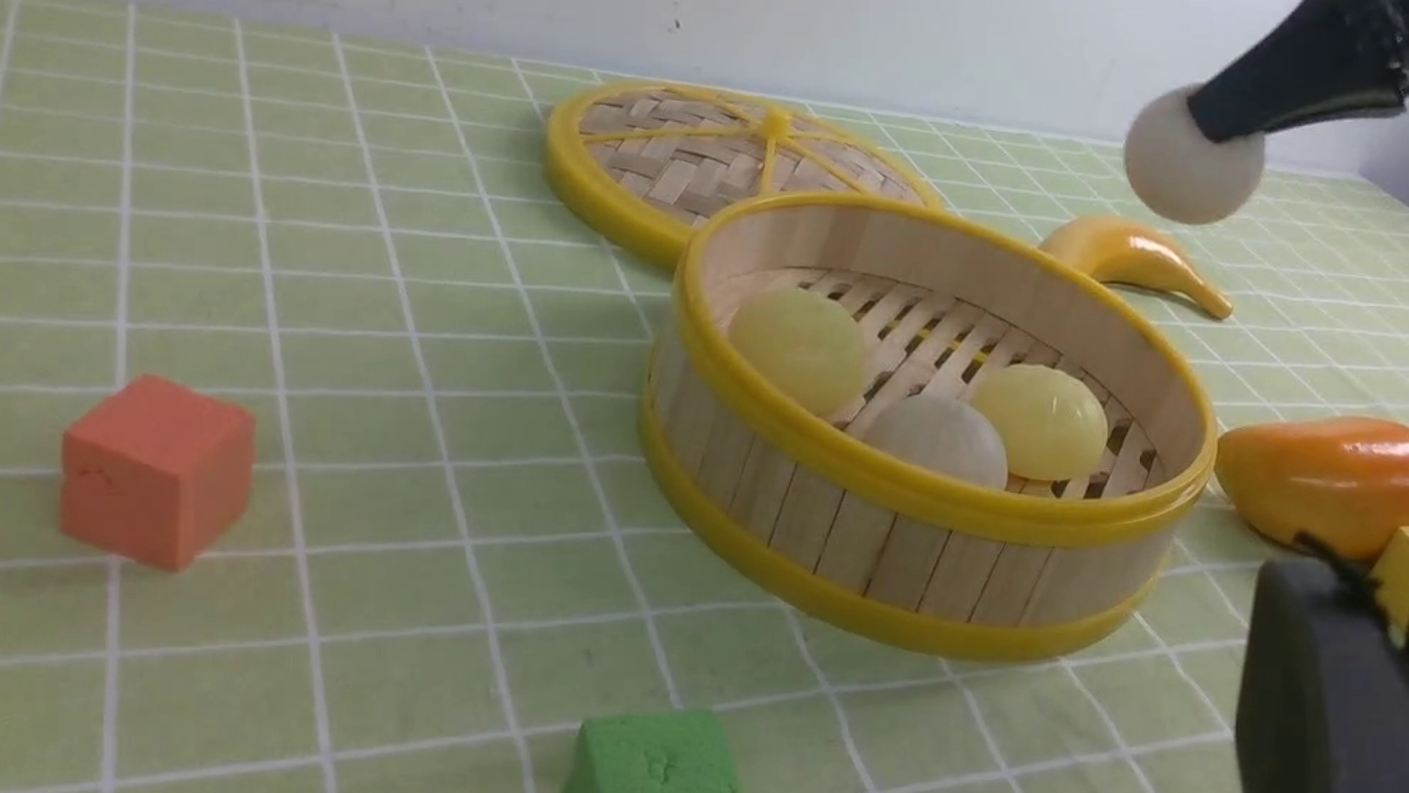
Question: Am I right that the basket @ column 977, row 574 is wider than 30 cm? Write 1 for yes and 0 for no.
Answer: 0

